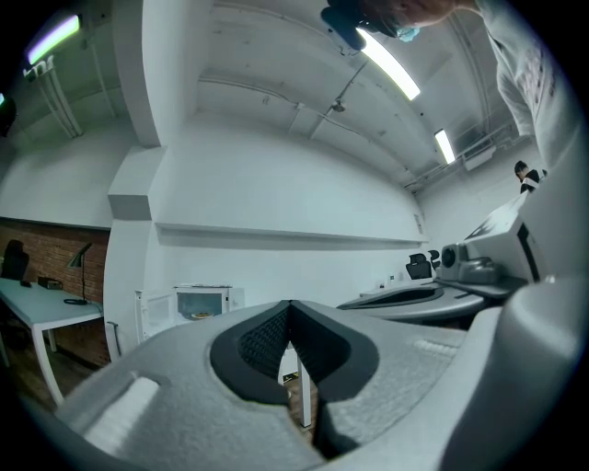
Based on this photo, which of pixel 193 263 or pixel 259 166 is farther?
pixel 259 166

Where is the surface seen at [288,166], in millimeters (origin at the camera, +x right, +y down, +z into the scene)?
(-63, -816, 1565)

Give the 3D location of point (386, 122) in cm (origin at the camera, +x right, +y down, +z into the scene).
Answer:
(161.3, -194.9, 177.1)

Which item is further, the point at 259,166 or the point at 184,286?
the point at 259,166

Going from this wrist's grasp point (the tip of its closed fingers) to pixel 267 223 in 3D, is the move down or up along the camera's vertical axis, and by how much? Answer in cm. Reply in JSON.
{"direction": "up", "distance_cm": 15.1}

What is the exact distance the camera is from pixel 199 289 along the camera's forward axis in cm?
70.4

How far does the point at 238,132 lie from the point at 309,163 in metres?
1.00

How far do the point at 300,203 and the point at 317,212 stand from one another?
212mm

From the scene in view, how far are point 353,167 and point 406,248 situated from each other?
6.639ft

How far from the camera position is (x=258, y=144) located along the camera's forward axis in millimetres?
1476

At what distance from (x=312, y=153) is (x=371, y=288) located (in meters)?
2.11

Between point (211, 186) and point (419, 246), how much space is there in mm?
4404

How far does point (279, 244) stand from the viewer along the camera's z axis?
4.518 feet

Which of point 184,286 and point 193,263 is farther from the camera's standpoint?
point 193,263

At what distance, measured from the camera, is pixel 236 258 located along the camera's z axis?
116.7 cm

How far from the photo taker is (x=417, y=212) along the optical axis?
3.17 meters

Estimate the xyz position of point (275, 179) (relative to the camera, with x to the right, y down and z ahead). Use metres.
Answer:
(-0.193, -0.579, 1.420)

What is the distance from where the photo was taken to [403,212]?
2.65 meters

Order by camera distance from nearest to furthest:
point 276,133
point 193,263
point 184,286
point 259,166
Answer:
1. point 184,286
2. point 193,263
3. point 259,166
4. point 276,133

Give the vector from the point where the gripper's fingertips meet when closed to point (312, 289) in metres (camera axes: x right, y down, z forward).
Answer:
(0.185, 0.521, 1.261)

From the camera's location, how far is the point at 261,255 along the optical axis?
127.2cm

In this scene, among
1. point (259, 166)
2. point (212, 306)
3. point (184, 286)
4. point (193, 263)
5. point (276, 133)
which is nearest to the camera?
point (184, 286)

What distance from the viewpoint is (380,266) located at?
1934 mm

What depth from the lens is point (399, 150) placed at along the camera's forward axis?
229.3 centimetres

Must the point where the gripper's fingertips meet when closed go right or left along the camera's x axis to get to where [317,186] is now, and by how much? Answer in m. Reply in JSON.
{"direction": "right", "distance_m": 0.280}

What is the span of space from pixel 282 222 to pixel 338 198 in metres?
0.91

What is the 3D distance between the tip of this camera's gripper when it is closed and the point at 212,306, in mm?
1052
